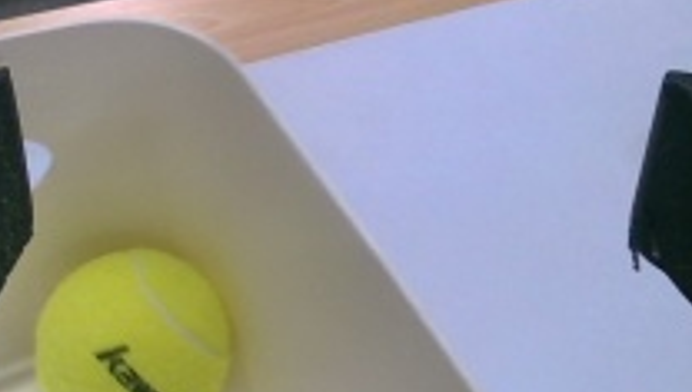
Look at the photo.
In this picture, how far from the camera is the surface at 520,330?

12.8 inches.

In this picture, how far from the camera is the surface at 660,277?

14.3 inches.

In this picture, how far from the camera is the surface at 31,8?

53.2 inches.

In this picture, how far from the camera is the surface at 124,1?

17.3 inches.

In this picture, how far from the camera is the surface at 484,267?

13.5 inches.

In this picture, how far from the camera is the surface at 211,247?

9.4 inches.

